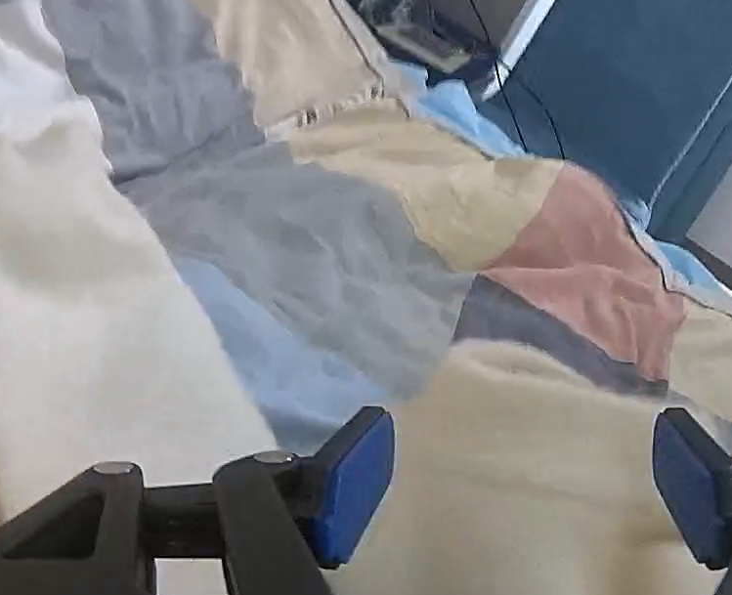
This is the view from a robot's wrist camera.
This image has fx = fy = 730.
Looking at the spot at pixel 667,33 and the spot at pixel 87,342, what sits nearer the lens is the spot at pixel 87,342.
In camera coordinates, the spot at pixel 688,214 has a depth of 1997 millimetres.
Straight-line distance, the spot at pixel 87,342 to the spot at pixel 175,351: 42 millimetres.
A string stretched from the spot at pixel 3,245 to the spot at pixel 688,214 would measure 2019 millimetres.
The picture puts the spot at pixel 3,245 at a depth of 330 millimetres.
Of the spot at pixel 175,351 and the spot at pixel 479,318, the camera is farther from the spot at pixel 479,318.
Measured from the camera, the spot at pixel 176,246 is 417 millimetres away.
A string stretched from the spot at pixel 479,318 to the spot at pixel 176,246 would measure 207 millimetres.
